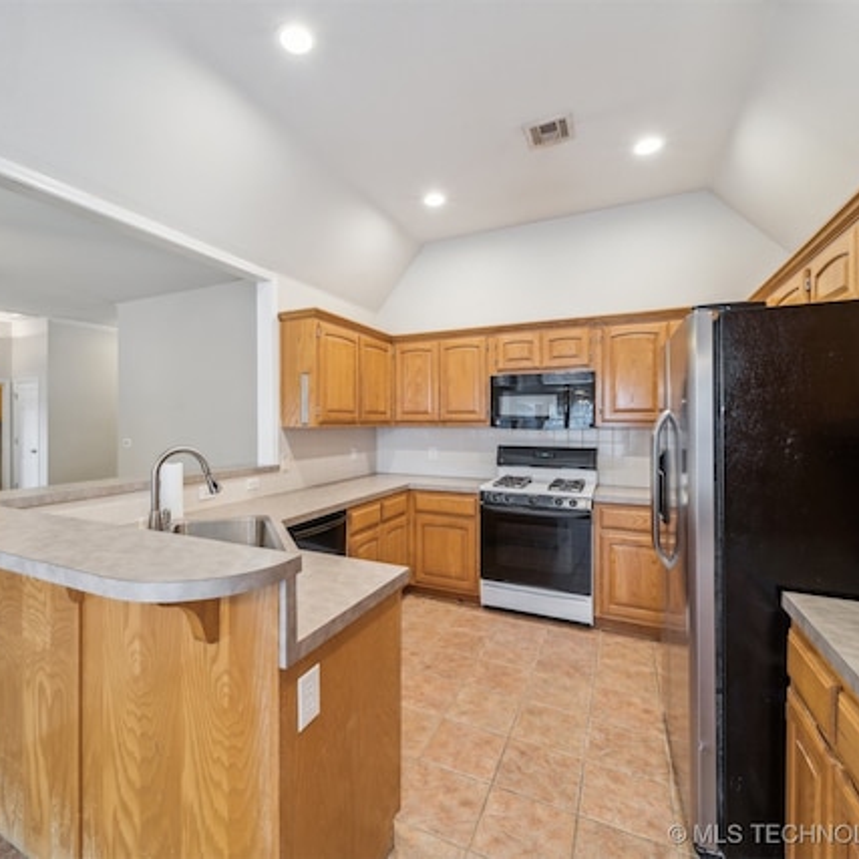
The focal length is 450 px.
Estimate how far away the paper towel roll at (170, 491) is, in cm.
186.5
